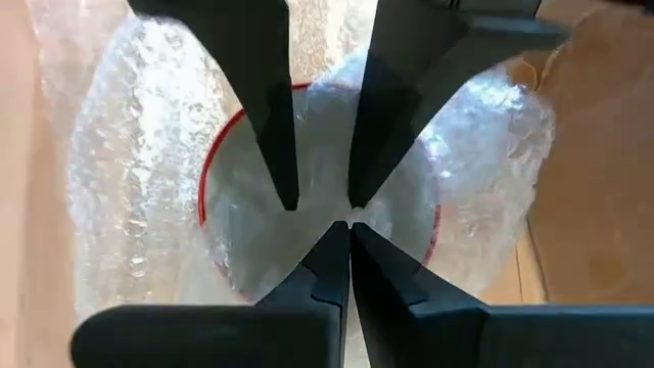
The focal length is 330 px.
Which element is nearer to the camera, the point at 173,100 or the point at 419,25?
the point at 419,25

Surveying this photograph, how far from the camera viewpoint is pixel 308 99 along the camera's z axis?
0.363ft

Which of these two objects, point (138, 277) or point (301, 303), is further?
point (138, 277)

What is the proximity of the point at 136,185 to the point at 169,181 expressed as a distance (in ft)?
0.056

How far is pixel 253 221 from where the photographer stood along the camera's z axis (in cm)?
10.5

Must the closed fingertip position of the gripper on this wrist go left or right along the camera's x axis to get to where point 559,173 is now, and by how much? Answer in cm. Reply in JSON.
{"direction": "right", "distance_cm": 13.1}

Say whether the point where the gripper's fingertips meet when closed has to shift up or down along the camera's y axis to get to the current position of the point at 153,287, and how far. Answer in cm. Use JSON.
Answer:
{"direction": "down", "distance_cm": 3.6}

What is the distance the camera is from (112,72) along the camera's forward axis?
183 mm

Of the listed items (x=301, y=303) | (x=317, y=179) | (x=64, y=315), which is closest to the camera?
(x=301, y=303)

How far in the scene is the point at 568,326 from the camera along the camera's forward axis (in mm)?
34

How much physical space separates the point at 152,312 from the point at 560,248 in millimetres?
232

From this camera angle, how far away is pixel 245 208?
10.6cm

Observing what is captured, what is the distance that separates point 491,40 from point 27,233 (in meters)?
0.221

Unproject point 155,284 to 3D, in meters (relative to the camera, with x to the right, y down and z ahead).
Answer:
(-0.093, 0.053, 0.176)

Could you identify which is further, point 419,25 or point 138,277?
point 138,277

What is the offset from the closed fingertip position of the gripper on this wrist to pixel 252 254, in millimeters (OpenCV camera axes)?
(-34, 3, -5)

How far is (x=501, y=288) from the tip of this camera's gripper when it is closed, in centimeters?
14.8

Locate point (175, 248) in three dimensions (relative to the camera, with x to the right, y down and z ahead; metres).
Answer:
(-0.083, 0.035, 0.179)

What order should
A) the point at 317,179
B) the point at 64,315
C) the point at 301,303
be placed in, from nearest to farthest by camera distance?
the point at 301,303 → the point at 317,179 → the point at 64,315

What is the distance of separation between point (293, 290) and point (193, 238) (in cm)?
13.6

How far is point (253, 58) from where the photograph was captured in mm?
66

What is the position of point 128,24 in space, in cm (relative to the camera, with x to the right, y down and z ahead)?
(-11.4, -9.2, 18.6)

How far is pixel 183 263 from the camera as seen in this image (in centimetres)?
17.9

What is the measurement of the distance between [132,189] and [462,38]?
0.179 metres

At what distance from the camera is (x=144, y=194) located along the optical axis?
0.589ft

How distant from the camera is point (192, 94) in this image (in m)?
0.188

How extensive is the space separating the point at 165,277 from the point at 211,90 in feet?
0.352
